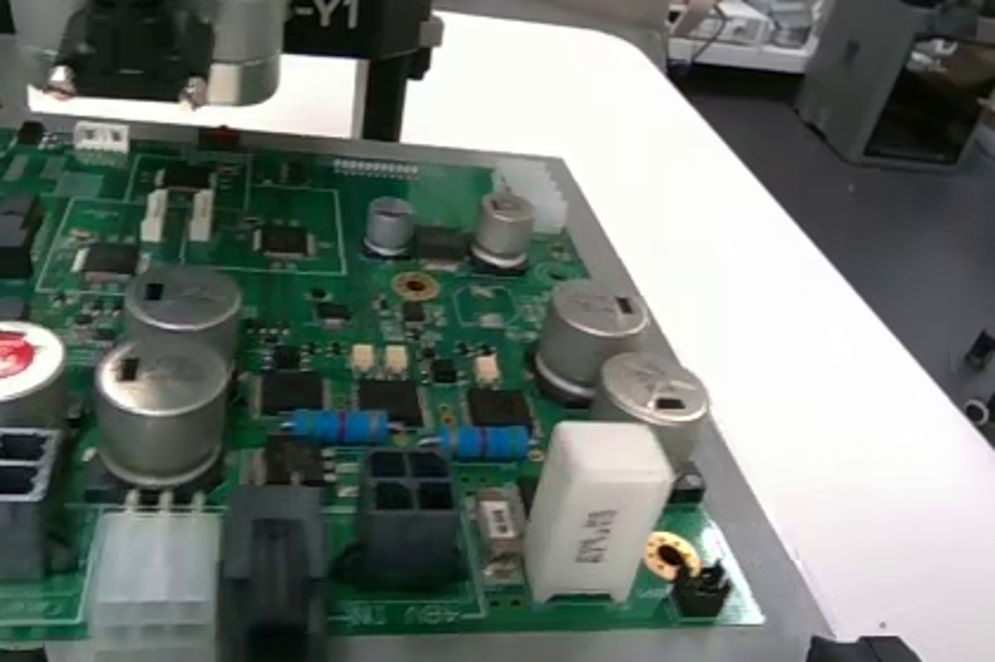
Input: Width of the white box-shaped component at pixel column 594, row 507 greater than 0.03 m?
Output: No
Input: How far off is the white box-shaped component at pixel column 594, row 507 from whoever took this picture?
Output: 116 mm
